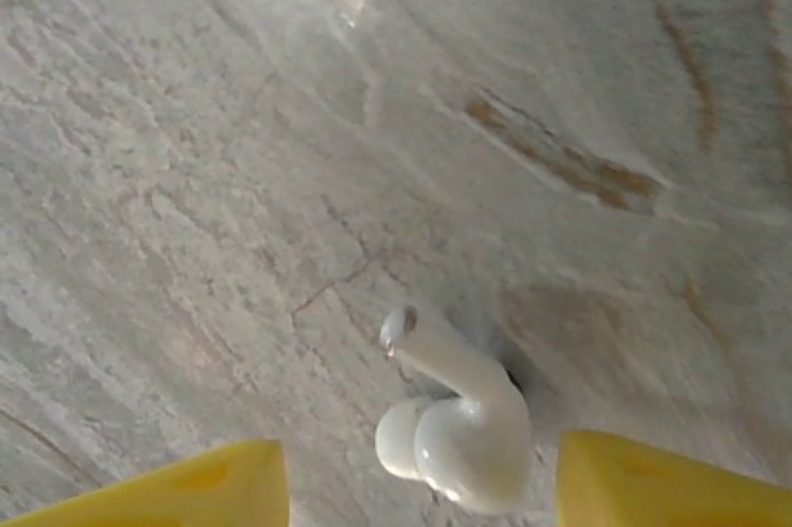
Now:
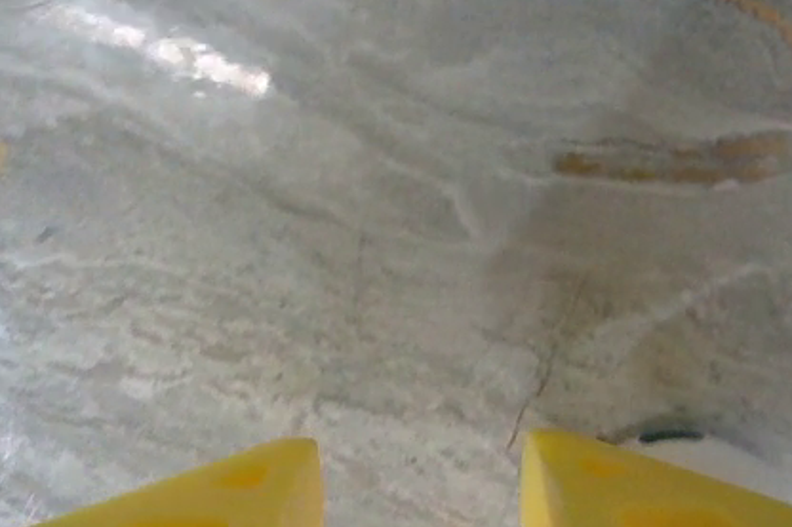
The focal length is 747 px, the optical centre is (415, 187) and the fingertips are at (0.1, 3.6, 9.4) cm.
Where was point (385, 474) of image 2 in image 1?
[179, 280]
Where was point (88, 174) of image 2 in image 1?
out of view
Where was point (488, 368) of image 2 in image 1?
[317, 238]
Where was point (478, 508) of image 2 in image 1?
[242, 346]
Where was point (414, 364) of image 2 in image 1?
[256, 203]
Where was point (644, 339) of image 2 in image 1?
[455, 282]
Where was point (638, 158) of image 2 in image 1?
[537, 139]
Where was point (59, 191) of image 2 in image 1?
out of view
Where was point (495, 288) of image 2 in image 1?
[361, 178]
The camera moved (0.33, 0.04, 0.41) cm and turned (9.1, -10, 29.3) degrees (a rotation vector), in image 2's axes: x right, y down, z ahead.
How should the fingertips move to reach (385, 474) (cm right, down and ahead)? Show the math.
In image 1: (179, 280)
Lens distortion: small
Without the rotation = (179, 280) rotated by (-9.1, 10, -29.3) degrees = (409, 468)
Parallax in x = 409 - 385 = 24 px
Pixels from centre = 409 - 415 = -6 px
Depth = (focal length * move right - pixels from centre * move ahead) / parallax = (747 * 0.33 - (-6) * 0.41) / 24 = (246.51 - (-2.46)) / 24 = 248.97 / 24 = 10.4 cm
Right of the camera = (x - centre x) * depth / focal length = (385 - 415) * 10.4 / 747 = -0.4 cm
Down from the camera = (y - centre y) * depth / focal length = (474 - 187) * 10.4 / 747 = 4.0 cm
Offset = (right, down, depth) - fingertips = (-0.4, 4.0, 10.4) - (0.1, 3.6, 9.4) = (-0.5, 0.4, 1.0) cm
Would closing now pinch that exact spot? maybe
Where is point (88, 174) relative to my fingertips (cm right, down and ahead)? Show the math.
In image 1: out of view, so can't triangulate
Depth ≈ 8.7 cm
Right of the camera = (x - centre x) * depth / focal length = (88 - 415) * 8.7 / 747 = -3.8 cm
Down from the camera = (y - centre y) * depth / focal length = (174 - 187) * 8.7 / 747 = -0.2 cm
Offset = (right, down, depth) - fingertips = (-3.8, -0.2, 8.7) - (0.1, 3.6, 9.4) = (-3.9, -3.8, -0.7) cm
Would closing now pinch that exact spot? no
